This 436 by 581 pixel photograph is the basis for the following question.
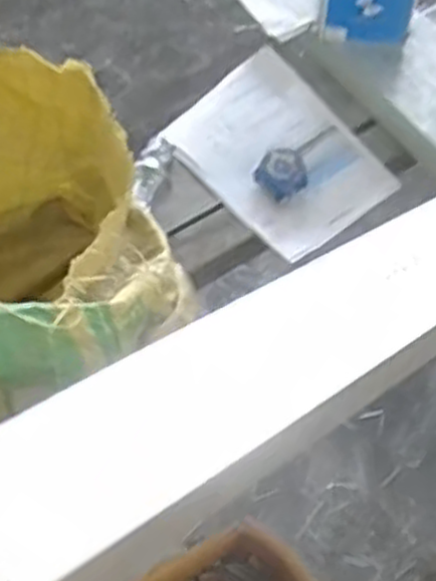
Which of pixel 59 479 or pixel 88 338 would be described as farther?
pixel 88 338

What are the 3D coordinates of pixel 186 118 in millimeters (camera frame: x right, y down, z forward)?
(-43, -237, 1146)

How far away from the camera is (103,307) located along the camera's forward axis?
65.9 centimetres

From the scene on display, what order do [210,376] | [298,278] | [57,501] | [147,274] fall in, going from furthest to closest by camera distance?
[147,274] > [298,278] > [210,376] > [57,501]

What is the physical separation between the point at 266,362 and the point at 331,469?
0.955m

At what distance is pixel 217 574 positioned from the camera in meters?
0.754

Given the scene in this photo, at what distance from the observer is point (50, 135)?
0.902 meters

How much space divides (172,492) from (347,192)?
660 mm

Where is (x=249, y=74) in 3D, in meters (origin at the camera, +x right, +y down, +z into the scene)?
(0.046, -0.300, 1.149)

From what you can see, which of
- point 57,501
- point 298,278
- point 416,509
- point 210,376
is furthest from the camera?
point 416,509

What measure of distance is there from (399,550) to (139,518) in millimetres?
1053

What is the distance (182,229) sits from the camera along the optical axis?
1.068m

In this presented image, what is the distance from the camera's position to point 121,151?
0.751 meters

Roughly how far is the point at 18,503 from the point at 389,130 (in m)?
0.821

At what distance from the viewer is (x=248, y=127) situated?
1.112 meters

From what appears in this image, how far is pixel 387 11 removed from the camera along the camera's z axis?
42.75 inches

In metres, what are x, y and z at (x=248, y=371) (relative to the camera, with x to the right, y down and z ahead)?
(0.022, 0.058, 0.561)

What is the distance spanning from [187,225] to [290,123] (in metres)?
0.207

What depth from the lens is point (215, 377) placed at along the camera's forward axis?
54.8 centimetres

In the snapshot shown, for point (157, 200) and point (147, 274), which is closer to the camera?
point (147, 274)

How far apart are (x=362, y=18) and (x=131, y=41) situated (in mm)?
1081

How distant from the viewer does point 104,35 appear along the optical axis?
2086mm
